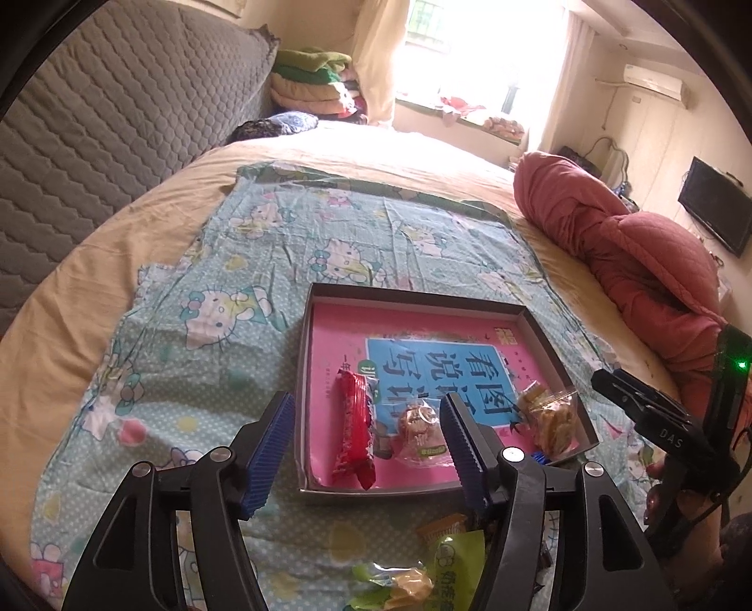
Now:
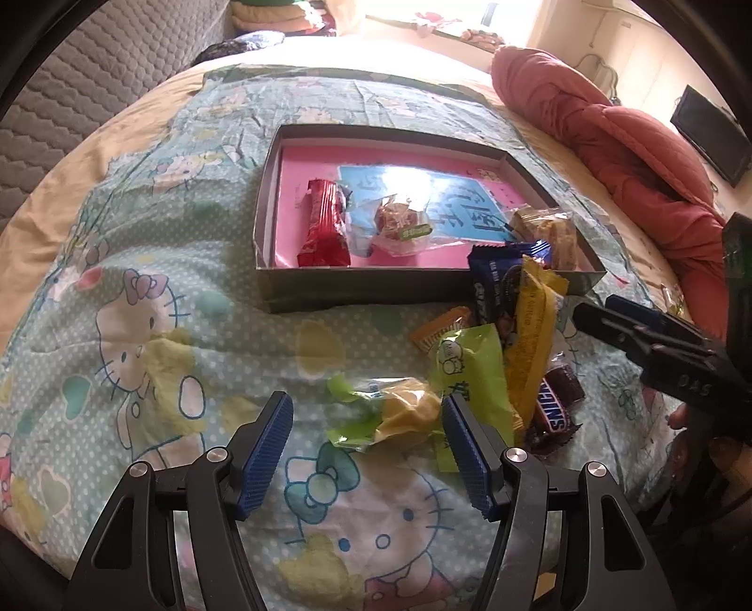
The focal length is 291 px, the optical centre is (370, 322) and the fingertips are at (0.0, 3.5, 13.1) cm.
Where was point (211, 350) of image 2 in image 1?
[261, 540]
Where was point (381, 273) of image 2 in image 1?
[400, 495]
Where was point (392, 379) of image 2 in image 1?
[400, 568]
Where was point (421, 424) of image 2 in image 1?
[418, 601]
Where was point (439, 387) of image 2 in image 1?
[434, 574]
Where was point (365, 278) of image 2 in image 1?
[387, 498]
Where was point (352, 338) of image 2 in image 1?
[372, 534]
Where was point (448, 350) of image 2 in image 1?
[444, 551]
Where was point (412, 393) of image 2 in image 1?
[413, 582]
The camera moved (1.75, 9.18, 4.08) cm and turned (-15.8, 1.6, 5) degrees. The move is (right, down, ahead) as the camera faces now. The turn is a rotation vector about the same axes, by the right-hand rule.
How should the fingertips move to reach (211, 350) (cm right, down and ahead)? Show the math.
In image 1: (261, 540)
Lens distortion: too large to triangulate
Depth: about 13.4 cm
Right of the camera: about -8.3 cm
Down from the camera: about 1.5 cm
From the fingertips = (right, down, depth) - fingertips = (-8.3, 1.5, 13.4) - (0.0, 3.5, 13.1) = (-8.3, -2.0, 0.3) cm
Would closing now pinch that exact spot? no
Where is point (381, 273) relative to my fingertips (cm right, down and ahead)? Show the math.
In image 1: (400, 495)
Lens distortion: too large to triangulate
Depth: about 15.8 cm
Right of the camera = (x - centre x) * depth / focal length = (381 - 370) * 15.8 / 291 = 0.6 cm
Down from the camera = (y - centre y) * depth / focal length = (273 - 322) * 15.8 / 291 = -2.7 cm
From the fingertips = (right, down, depth) - fingertips = (0.6, -2.7, 15.8) - (0.0, 3.5, 13.1) = (0.6, -6.2, 2.7) cm
Would closing now pinch that exact spot? no
